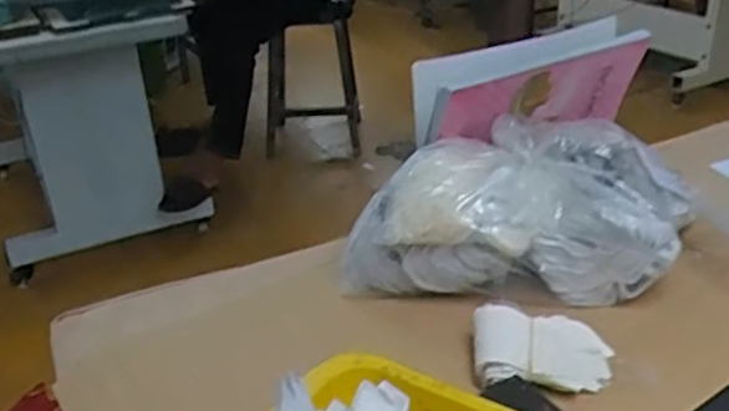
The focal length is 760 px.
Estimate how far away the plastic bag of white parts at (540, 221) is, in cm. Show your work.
Edges: (368, 201), (695, 217)
True span ≈ 30.2 cm
Apparent span = √((695 - 368)² + (217 - 201)²) = 327 px
Depth = focal length × true span / apparent span = 760 × 30.2 / 327 = 70.2 cm
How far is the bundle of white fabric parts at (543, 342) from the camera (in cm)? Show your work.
Edges: (473, 345), (614, 352)
True span ≈ 10.8 cm
Apparent span = √((614 - 473)² + (352 - 345)²) = 141 px
Depth = focal length × true span / apparent span = 760 × 10.8 / 141 = 58.2 cm
